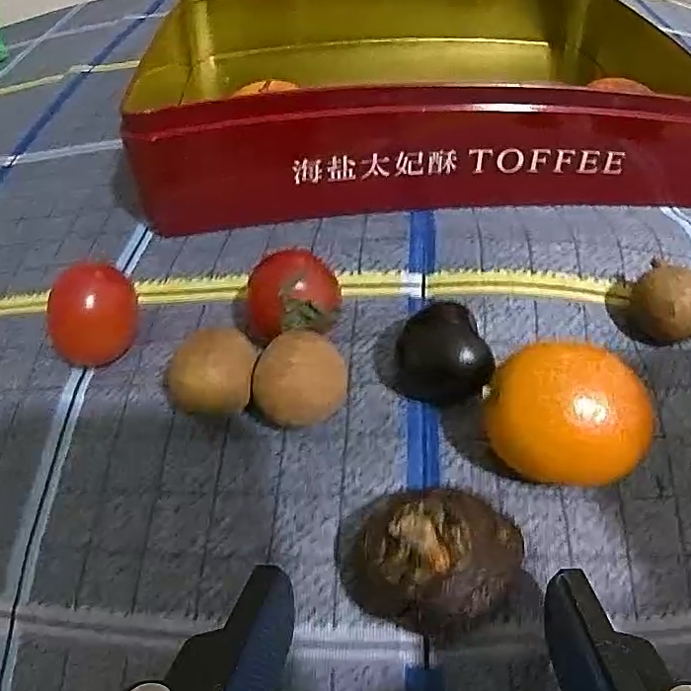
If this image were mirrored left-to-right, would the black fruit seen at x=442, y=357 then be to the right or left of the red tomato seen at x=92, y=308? left
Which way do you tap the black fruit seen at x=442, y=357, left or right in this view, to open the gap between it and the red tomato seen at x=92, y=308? right
